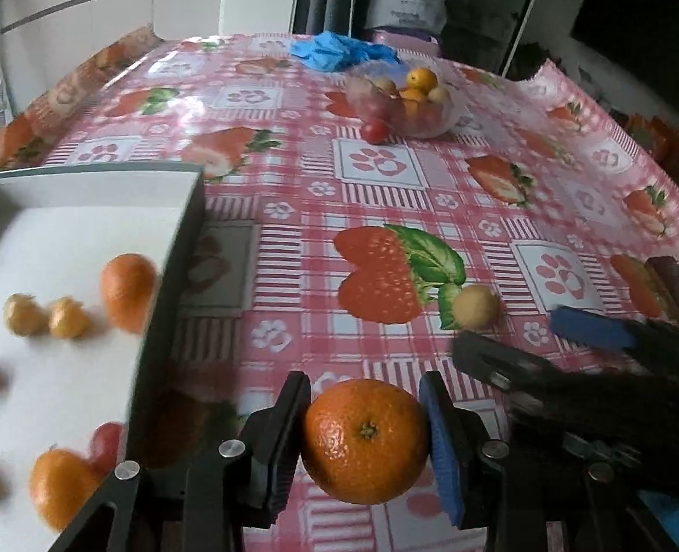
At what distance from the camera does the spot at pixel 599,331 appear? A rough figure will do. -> 6 inches
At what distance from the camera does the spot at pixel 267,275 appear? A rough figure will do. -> 8 inches
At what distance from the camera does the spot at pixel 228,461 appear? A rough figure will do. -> 3 inches
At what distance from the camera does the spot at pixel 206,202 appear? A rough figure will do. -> 9 inches
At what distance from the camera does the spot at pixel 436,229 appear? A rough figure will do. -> 10 inches
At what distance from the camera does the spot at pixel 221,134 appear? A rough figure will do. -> 12 inches
